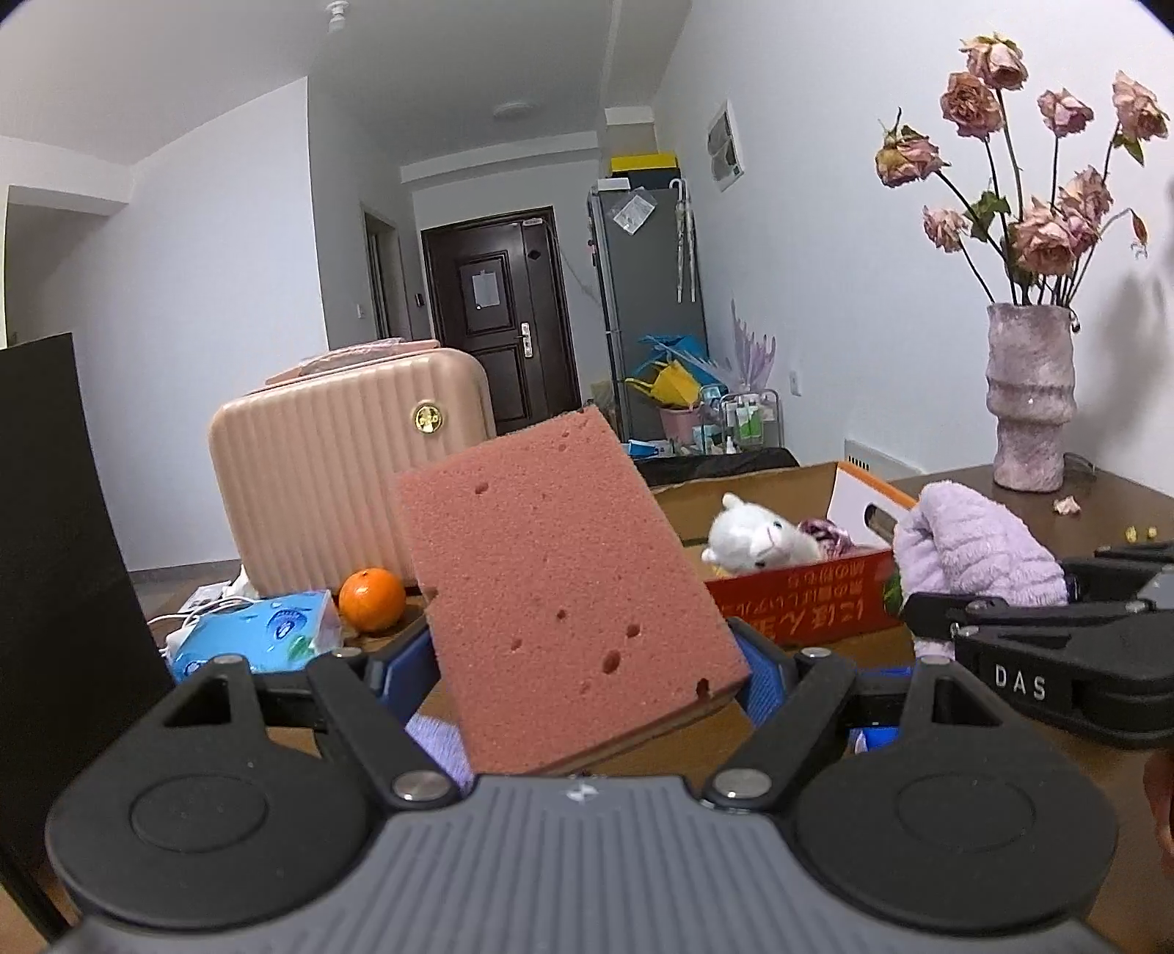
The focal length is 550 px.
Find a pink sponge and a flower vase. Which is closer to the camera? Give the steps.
Pink sponge: at (577, 627), depth ~ 12.5 cm
Flower vase: at (1029, 369), depth ~ 48.8 cm
Compare the depths: 12.5 < 48.8
Closer to the camera: pink sponge
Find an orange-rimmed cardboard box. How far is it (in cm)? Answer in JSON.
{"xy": [821, 604], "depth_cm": 34.6}
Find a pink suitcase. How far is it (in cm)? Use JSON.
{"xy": [307, 452], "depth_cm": 48.8}
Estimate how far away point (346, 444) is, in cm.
48.9
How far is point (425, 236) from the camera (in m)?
4.322
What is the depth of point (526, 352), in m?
4.662
